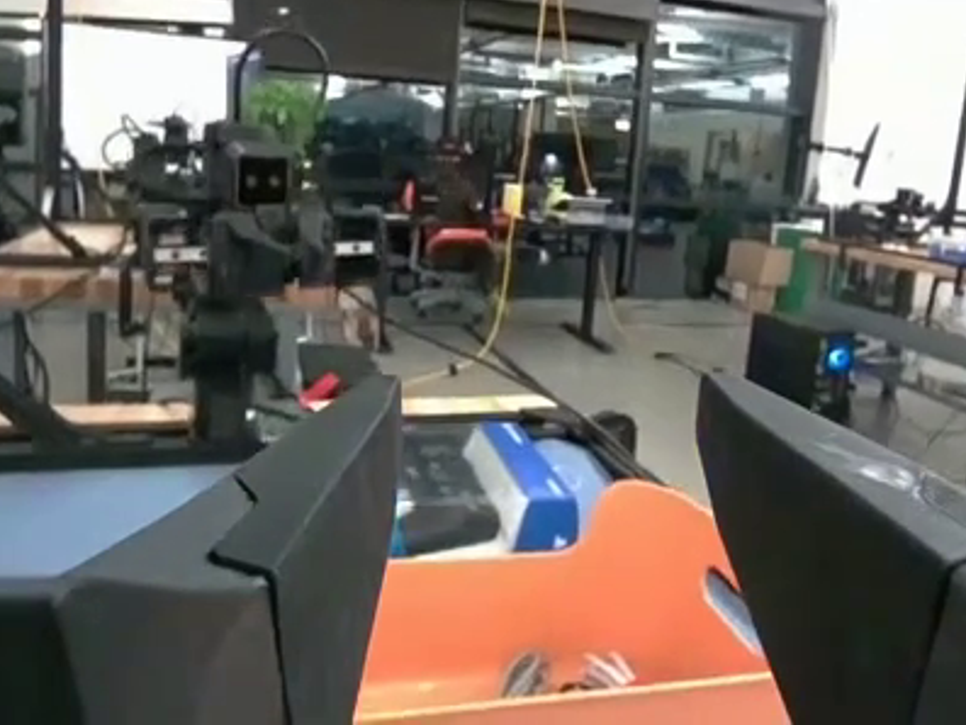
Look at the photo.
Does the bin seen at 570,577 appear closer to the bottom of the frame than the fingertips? yes
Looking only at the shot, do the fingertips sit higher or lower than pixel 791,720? higher
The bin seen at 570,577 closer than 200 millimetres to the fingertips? no
